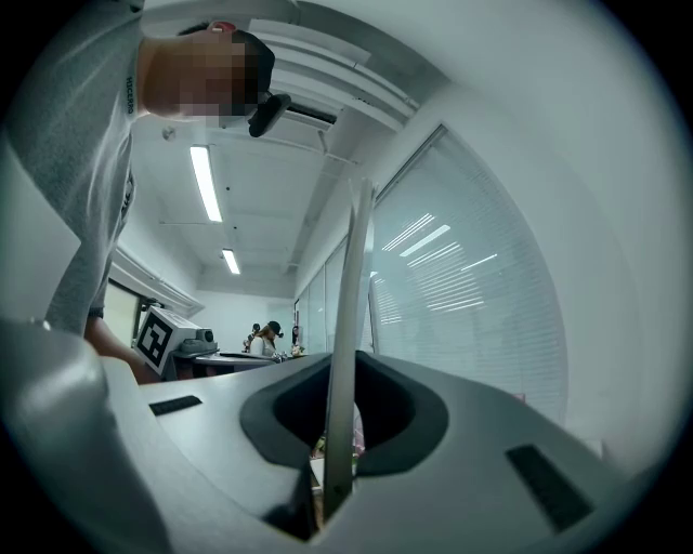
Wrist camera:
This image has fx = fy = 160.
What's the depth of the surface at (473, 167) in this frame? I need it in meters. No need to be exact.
0.58
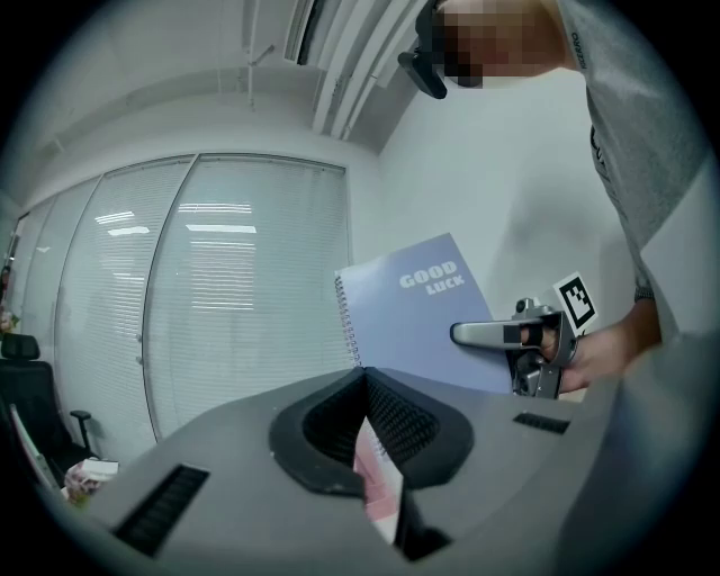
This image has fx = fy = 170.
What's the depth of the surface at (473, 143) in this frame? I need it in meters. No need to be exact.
0.52
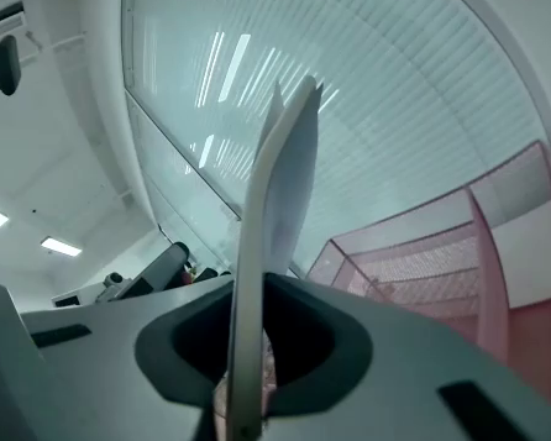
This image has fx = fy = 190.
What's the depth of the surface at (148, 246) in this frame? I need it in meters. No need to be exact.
3.91
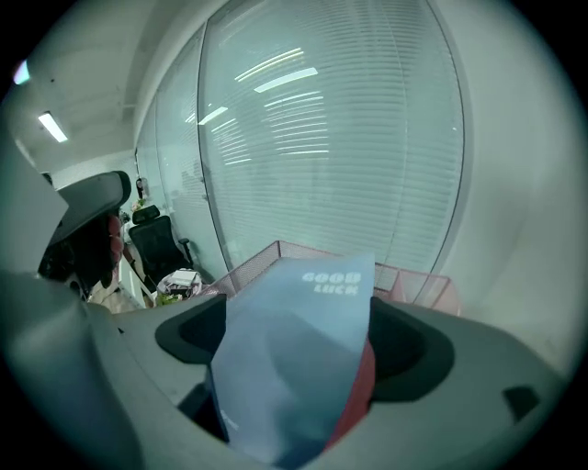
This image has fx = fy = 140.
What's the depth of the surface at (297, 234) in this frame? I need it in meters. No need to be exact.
0.54
